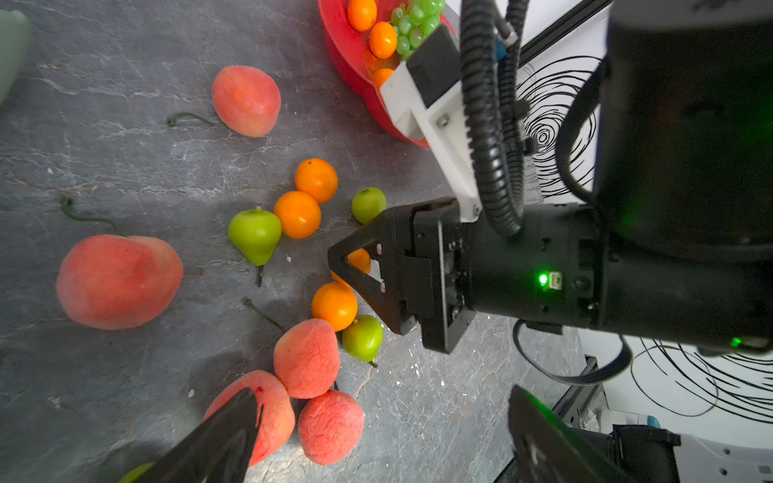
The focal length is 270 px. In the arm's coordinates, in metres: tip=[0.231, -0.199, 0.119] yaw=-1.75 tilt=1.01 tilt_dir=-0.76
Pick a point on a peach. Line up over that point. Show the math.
Peach: at (272, 411)
Going straight down, the gripper lands at: (288, 380)
Error right in the picture: about -0.008 m
Error up in the picture: about -0.014 m
Picture right, in the arm's axes = (cos(yaw), sin(yaw)) = (cos(-1.75), sin(-1.75)) = (-0.178, -0.984)
Picture up, in the arm's axes = (-sin(yaw), cos(yaw)) = (0.984, -0.178)
Move = error right * picture right + error up * picture up = -0.008 * (-0.178, -0.984) + (-0.014) * (0.984, -0.178) = (-0.012, 0.010) m
Goal = tip + move = (0.231, -0.199) + (-0.012, 0.010) = (0.219, -0.189) m
Distance to move = sqrt((-0.012)^2 + 0.010^2) = 0.016 m
Lined up already (within 0.02 m)? 0.016 < 0.02, so yes
